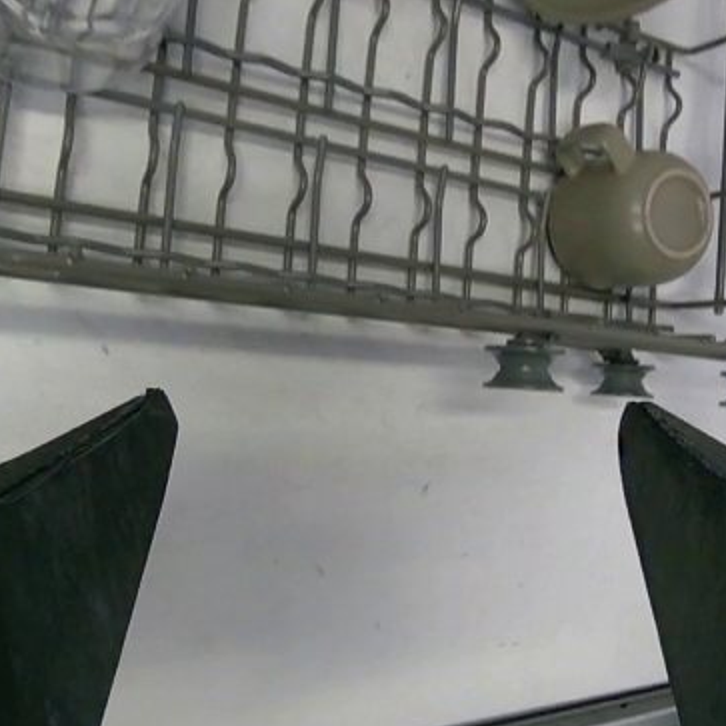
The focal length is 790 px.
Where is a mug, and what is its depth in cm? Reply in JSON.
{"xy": [631, 215], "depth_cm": 33.9}
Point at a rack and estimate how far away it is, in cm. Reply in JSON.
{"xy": [341, 147], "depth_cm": 33.0}
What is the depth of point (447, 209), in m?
0.359
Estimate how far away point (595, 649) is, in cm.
40.0
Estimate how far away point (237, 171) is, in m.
0.311
